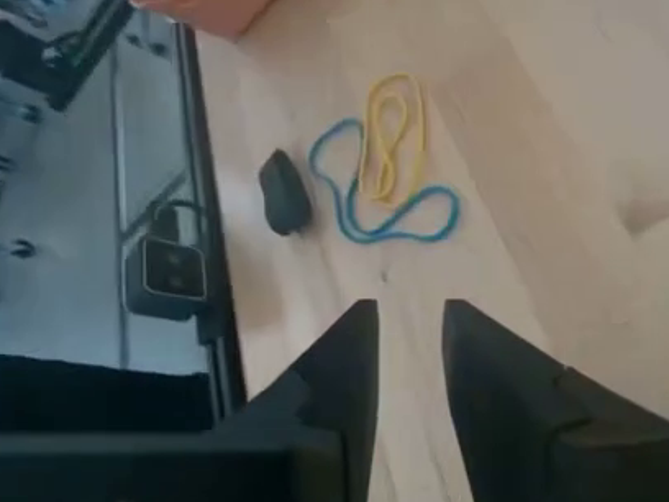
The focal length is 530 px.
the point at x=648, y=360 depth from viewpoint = 182 millimeters
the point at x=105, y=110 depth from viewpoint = 3215 millimeters
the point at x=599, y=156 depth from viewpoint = 211 millimeters
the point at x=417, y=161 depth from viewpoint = 279 millimeters
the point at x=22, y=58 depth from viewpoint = 685 millimeters
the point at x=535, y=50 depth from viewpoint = 243 millimeters
